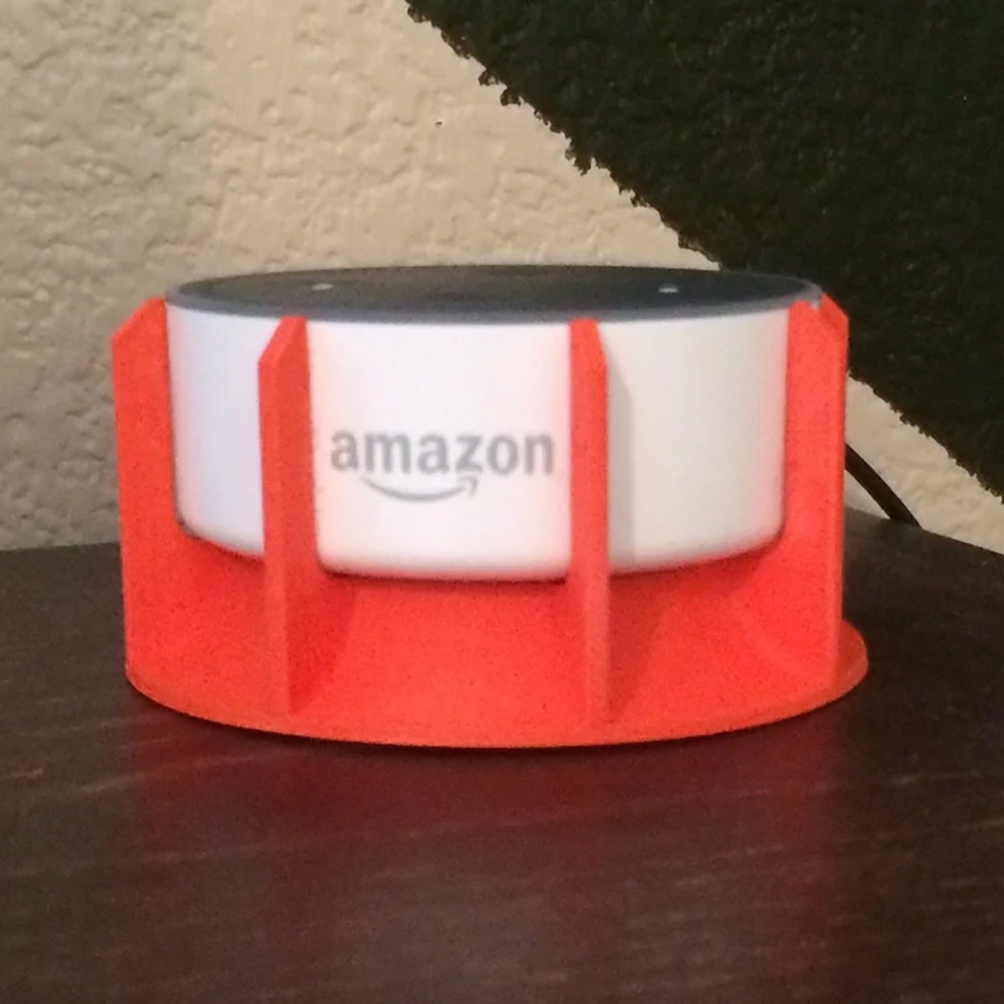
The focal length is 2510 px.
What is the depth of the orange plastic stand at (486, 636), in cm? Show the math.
Endpoints: (121, 523), (841, 523)
Actual span ~ 8.4 cm
Span in the image = 841 - 121 = 720 px
Distance = focal length * actual span / span in the image = 2510 * 8.4 / 720 = 29.3 cm
